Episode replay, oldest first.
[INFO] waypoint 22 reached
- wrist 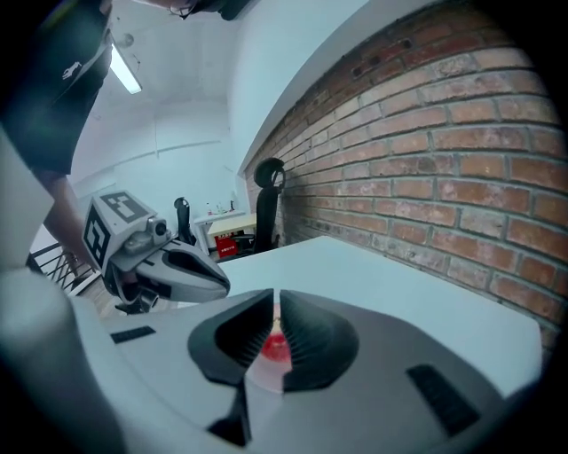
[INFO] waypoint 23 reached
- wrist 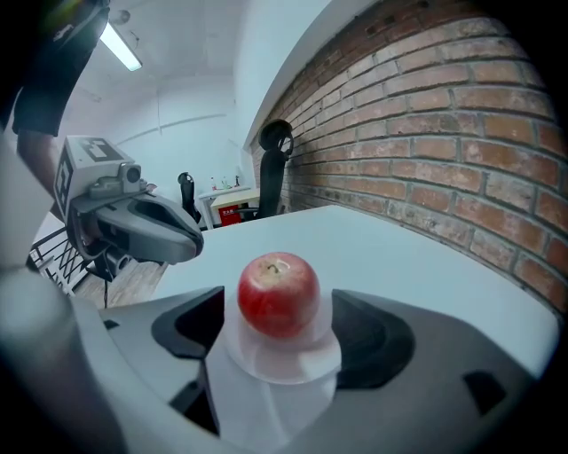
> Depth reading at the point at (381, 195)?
0.357 m
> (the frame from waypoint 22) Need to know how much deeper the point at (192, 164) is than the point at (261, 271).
1.534 m
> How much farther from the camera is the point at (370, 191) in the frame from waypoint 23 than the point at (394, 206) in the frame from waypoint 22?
0.074 m
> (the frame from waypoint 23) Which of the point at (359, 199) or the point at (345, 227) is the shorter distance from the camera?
the point at (345, 227)
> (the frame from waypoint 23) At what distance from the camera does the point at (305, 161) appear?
0.723 m
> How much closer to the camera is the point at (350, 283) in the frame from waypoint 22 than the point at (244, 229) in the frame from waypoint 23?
0.112 m
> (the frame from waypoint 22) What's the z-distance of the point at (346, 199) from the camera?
0.481 m
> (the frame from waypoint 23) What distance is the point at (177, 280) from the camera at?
0.217 m
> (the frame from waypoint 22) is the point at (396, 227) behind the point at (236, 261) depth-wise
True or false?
false
